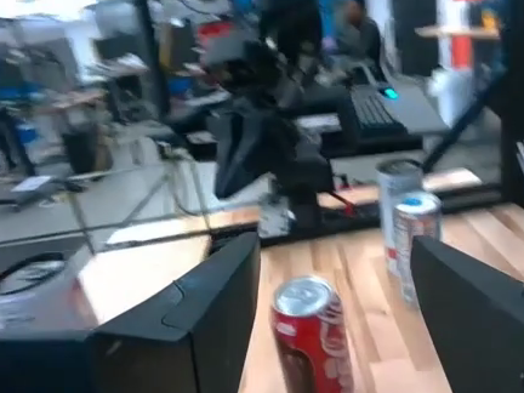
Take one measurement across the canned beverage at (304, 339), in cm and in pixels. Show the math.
True span ~ 5.9 cm
Edges: (276, 344), (345, 333)
Span in the image = sqrt((345 - 276)**2 + (344 - 333)**2) = 70 px
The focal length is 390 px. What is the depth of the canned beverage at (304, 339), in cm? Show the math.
Distance from the camera = focal length * true span / span in the image = 390 * 5.9 / 70 = 32.9 cm
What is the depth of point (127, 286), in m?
0.549
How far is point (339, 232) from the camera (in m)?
0.677
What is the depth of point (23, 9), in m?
4.361
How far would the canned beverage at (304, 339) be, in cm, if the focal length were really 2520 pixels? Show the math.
Distance from the camera = focal length * true span / span in the image = 2520 * 5.9 / 70 = 212.4 cm
